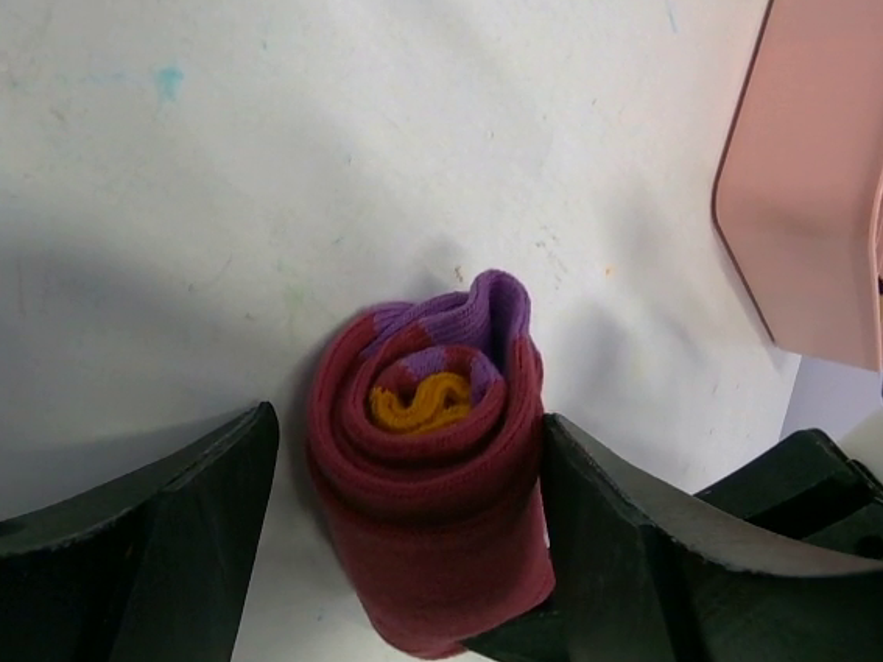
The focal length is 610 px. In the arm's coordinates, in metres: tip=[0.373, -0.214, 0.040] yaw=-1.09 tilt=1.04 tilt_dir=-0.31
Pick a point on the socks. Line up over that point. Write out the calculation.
Socks: at (424, 488)
Going straight down, the gripper lands at: (404, 423)
Offset right in the picture ≈ -0.009 m (as if seen from straight overhead; perspective puts the point's pixel right of the landing spot)
Offset up in the picture ≈ -0.009 m
Picture right, in the arm's axes = (cos(yaw), sin(yaw)) = (cos(-1.09), sin(-1.09)) = (0.462, -0.887)
Picture up, in the arm's axes = (-sin(yaw), cos(yaw)) = (0.887, 0.462)
Move = offset right × picture right + offset up × picture up = -0.009 × (0.462, -0.887) + (-0.009) × (0.887, 0.462) = (-0.012, 0.004) m
New position = tip + move = (0.373, -0.214) + (-0.012, 0.004) = (0.361, -0.210) m
Length of the move = √((-0.012)² + 0.004²) = 0.013 m
Lined up before the move (within 0.02 m)? 0.013 < 0.02, so yes
